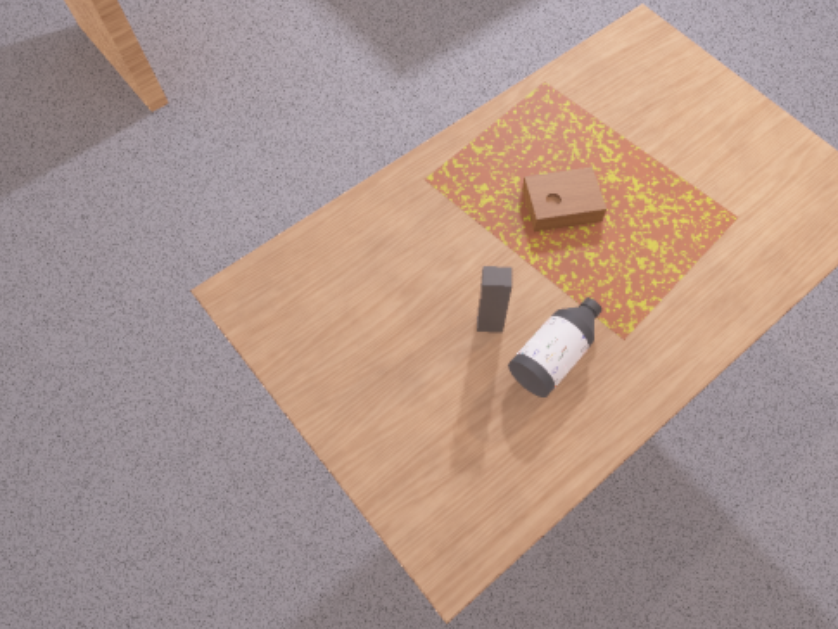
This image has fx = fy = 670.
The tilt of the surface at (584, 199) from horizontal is 0 deg.
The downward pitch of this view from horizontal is 63 deg.
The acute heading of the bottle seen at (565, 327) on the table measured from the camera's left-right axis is 48 deg.
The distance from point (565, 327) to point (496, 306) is 10 cm.
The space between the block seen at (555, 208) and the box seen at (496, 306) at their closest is 15 cm.
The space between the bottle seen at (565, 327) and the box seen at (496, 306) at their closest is 4 cm.
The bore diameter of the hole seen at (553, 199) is 2 cm.
